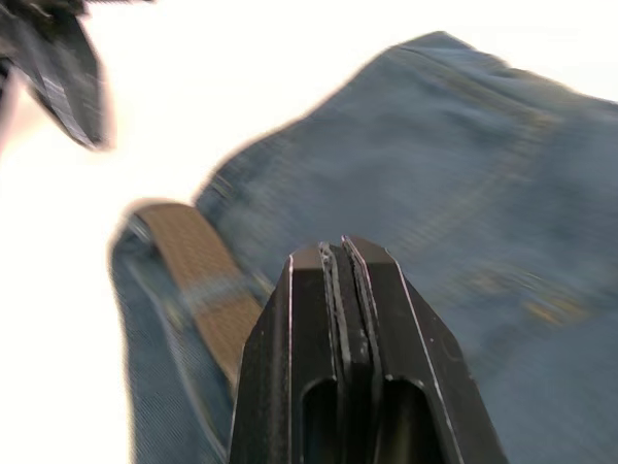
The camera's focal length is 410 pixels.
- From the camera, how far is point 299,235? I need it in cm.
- 24.1 cm
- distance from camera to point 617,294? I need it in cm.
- 17.8 cm
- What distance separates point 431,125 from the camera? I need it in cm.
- 27.2 cm
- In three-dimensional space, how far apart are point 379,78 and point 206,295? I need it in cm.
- 21.2 cm
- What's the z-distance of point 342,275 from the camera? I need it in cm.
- 7.4 cm
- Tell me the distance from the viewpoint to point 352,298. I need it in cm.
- 6.8 cm
